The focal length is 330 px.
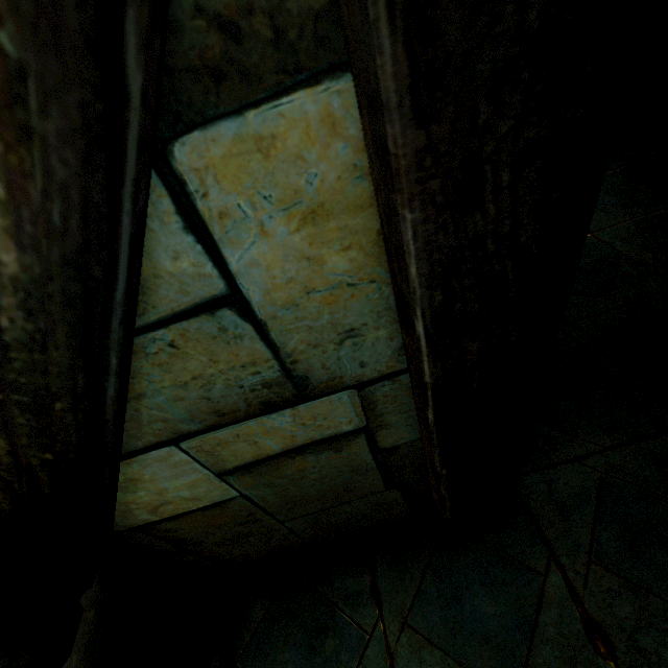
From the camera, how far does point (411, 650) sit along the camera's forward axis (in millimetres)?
1494

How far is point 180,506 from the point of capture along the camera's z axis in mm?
1243

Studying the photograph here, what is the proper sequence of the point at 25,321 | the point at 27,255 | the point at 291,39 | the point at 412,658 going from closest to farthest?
the point at 291,39 → the point at 27,255 → the point at 25,321 → the point at 412,658

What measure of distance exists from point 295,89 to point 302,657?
2177mm

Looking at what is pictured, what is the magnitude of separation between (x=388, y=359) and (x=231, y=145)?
23.9 inches

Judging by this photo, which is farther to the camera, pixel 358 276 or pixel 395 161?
pixel 358 276

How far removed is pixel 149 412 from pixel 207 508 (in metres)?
0.64

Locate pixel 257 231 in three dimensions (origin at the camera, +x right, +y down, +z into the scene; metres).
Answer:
(-0.14, -0.18, 0.59)

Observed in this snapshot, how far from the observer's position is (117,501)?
113 cm

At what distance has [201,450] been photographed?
1.02 meters

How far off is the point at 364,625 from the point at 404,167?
198cm

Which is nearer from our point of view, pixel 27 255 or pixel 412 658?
pixel 27 255

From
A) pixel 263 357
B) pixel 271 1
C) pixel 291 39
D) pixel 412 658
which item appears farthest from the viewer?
pixel 412 658

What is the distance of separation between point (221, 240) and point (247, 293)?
0.40 ft

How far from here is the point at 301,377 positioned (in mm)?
877

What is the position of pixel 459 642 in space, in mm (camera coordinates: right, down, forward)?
(554, 1359, 1472)

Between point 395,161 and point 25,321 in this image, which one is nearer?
point 395,161

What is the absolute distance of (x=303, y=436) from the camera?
1.07 metres

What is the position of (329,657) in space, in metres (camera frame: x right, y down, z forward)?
(-0.02, 1.50, 1.55)

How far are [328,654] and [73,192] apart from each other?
6.71 feet

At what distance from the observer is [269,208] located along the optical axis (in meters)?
0.57

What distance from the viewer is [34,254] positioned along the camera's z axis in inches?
20.5

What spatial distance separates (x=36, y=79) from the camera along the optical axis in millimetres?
391
